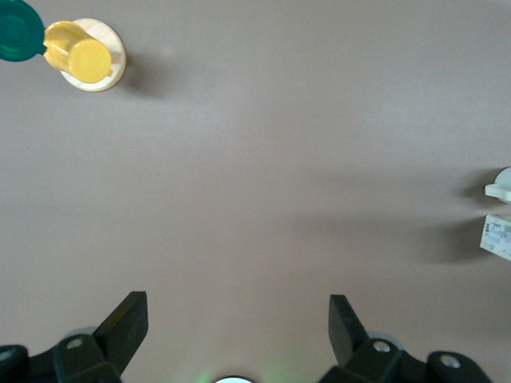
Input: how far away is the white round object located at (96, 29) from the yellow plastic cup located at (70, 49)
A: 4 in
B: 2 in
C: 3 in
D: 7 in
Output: D
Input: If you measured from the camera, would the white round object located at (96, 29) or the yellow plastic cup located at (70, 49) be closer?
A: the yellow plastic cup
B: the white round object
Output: A
